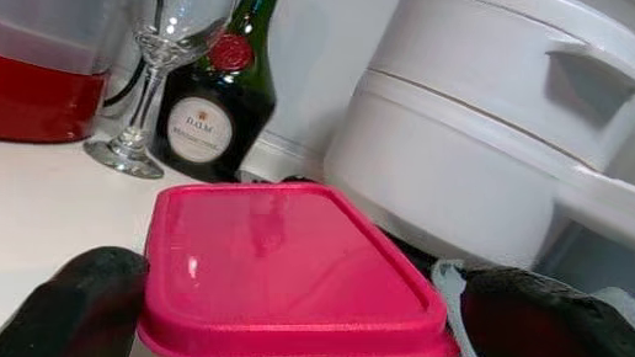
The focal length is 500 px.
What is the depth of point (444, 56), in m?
0.317
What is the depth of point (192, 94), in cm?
41.4
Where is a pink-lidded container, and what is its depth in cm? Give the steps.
Position in the image: (289, 326)
Edge pixels: (156, 356), (454, 356)
Apparent span = 454 - 156 = 298 px
Real span ≈ 5.9 cm
Depth = focal length * real span / apparent span = 500 * 5.9 / 298 = 9.9 cm
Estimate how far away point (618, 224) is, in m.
0.295
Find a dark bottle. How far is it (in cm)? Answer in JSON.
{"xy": [218, 99], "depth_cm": 41.7}
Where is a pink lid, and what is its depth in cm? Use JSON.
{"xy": [273, 276], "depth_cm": 11.4}
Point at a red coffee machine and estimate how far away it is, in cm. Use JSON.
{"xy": [0, 33], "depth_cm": 30.1}
